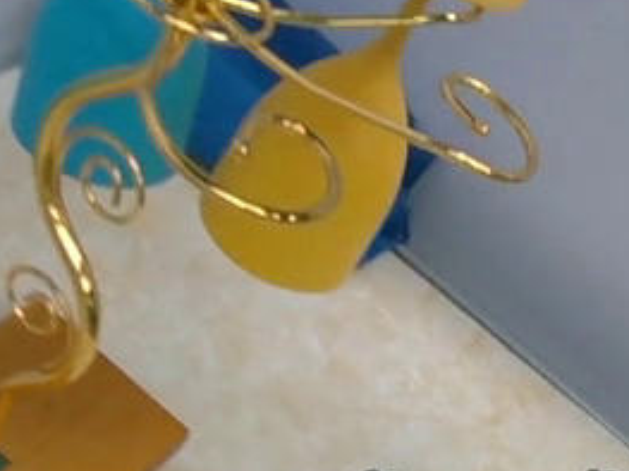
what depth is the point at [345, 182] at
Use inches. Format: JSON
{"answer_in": 18.1}

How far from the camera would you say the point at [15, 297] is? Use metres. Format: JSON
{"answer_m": 0.654}

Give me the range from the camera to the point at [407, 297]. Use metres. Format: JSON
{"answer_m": 0.828}

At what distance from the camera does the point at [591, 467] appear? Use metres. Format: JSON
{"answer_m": 0.778}

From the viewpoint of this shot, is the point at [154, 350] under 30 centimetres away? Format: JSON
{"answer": false}

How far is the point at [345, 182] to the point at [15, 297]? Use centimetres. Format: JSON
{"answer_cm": 27.9}

